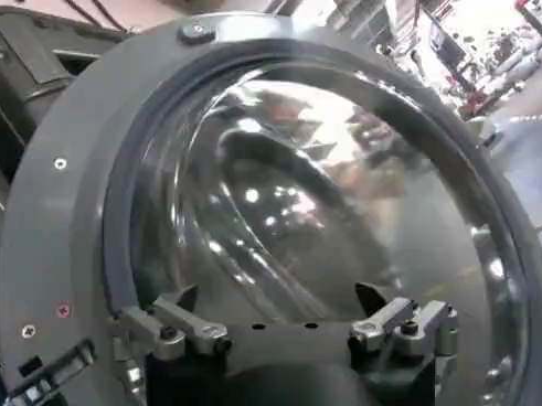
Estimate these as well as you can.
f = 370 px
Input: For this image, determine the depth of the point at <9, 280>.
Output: approx. 0.213 m
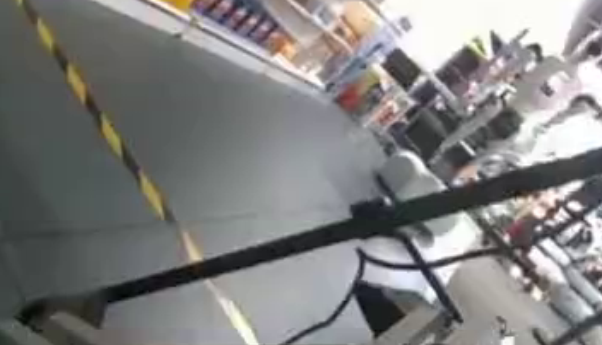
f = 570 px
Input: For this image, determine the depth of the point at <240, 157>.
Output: approx. 2.046 m
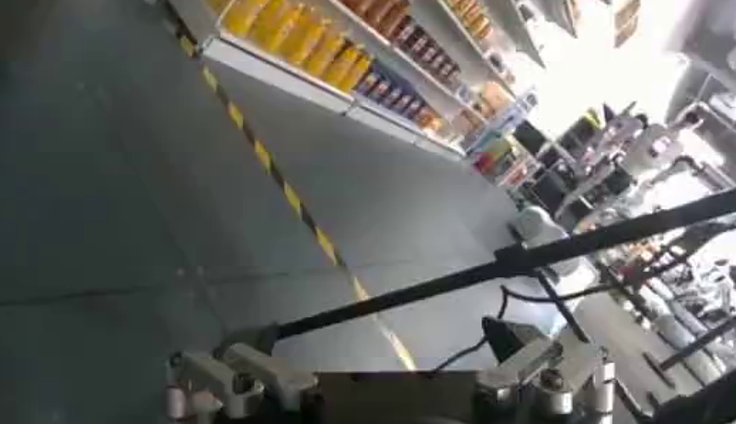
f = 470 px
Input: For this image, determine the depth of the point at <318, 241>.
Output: approx. 1.334 m
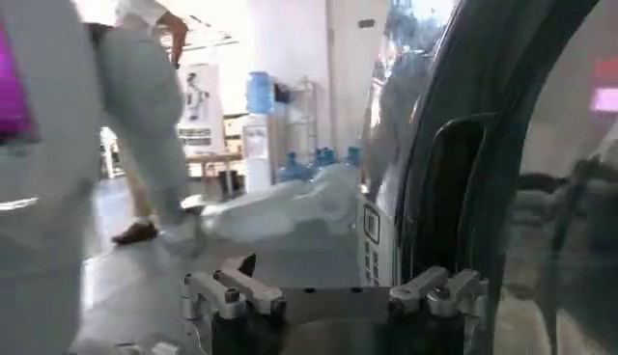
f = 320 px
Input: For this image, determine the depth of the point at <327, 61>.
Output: approx. 3.642 m
